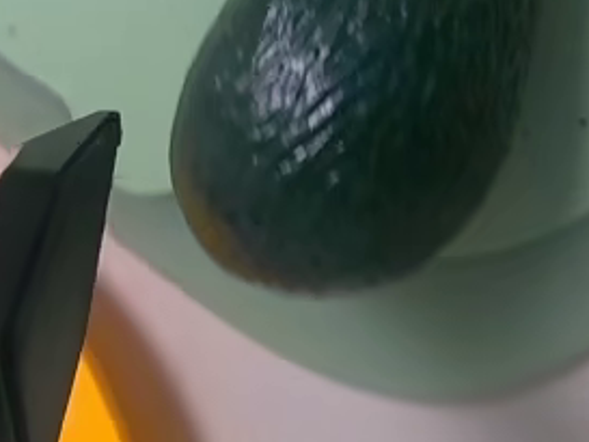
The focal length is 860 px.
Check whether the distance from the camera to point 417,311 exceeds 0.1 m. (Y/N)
Y
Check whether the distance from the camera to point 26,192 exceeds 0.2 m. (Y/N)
N
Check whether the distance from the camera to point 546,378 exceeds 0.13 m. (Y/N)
Y
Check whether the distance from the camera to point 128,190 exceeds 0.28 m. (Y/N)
N
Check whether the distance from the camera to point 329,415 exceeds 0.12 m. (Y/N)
Y
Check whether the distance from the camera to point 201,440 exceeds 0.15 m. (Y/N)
Y
